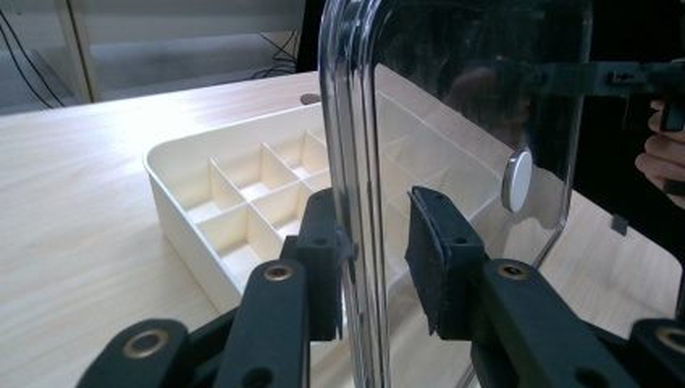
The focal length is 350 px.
Operator: depth from camera for pixel (207, 361)
Robot: about 6.2 centimetres
Operator: Checking: how far is the lid @ (469, 89) from my camera right now?
Robot: about 19.0 centimetres
Operator: Give the depth of pixel (97, 71) relative to the camera.
Robot: about 147.7 centimetres
Operator: Tell me how much more distant pixel (564, 73) is than pixel (323, 312).
Robot: about 18.9 centimetres
Operator: Pixel (524, 337) — depth?
Robot: about 5.3 centimetres
Operator: Depth to pixel (212, 311), please.
Robot: about 26.6 centimetres
Operator: how far away is the lid @ (469, 89) from pixel (97, 71)
Robot: about 176.1 centimetres
